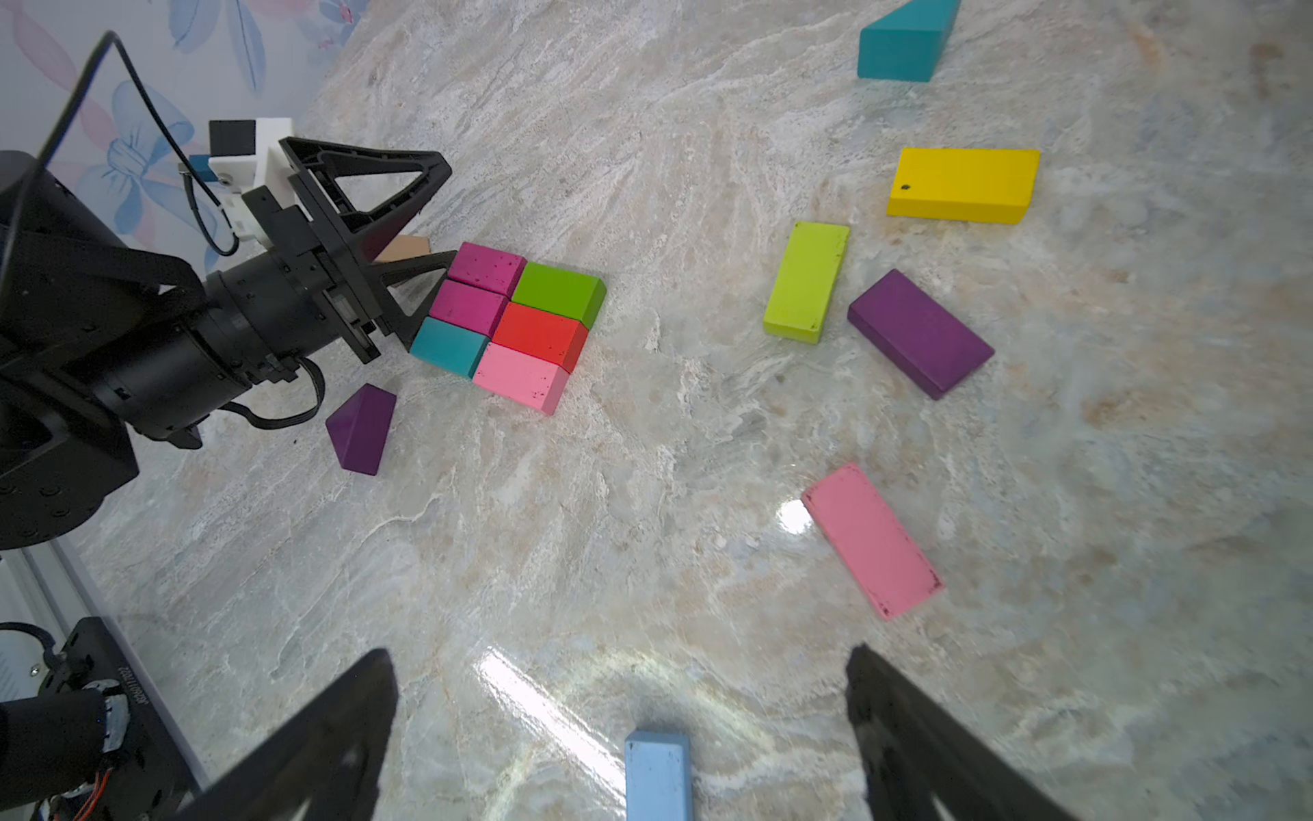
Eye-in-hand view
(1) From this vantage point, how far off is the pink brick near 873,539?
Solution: About 20.6 centimetres
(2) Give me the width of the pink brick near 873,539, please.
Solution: About 3.0 centimetres
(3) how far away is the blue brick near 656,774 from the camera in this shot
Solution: About 20.9 centimetres
